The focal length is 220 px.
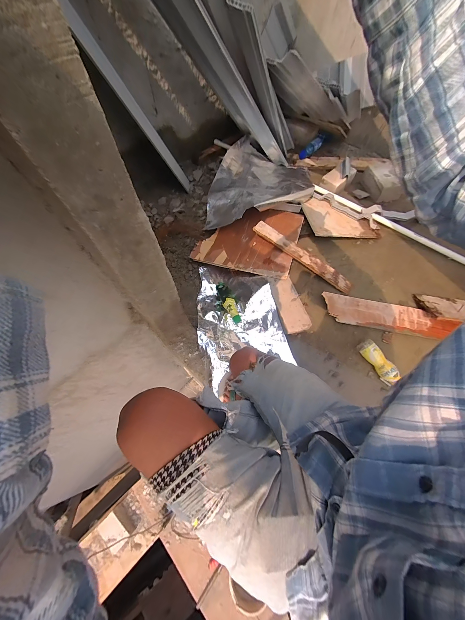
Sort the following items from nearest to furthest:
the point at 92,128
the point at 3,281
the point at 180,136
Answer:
the point at 3,281 → the point at 92,128 → the point at 180,136

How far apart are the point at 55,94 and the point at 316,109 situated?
5.054 ft

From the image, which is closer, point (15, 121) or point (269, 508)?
point (15, 121)

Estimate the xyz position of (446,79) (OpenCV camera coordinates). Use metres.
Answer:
(0.192, -0.207, 0.196)

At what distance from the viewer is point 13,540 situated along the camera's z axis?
6.5cm

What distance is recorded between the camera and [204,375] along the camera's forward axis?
75.2 cm

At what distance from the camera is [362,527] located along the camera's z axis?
0.720ft

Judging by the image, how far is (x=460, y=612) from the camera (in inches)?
4.93

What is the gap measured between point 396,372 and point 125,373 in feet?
3.665

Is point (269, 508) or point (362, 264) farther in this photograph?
point (362, 264)

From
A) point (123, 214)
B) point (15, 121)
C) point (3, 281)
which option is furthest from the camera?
point (123, 214)

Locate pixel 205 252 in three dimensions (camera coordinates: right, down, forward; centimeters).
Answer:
(-12.6, -26.6, 100.3)

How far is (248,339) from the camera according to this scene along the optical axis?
0.862 m

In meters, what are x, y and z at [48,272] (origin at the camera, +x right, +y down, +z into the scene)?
(-0.433, -0.088, 0.513)

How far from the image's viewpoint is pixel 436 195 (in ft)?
0.835

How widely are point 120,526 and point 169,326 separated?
1.771m

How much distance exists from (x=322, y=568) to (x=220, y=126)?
1.873 m

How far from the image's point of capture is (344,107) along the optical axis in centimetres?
112.9

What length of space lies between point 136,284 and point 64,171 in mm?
248

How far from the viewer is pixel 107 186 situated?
31.7cm

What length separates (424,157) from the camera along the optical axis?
0.241 meters

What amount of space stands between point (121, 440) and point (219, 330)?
58.0 centimetres

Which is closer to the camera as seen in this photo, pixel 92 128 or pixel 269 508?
pixel 92 128
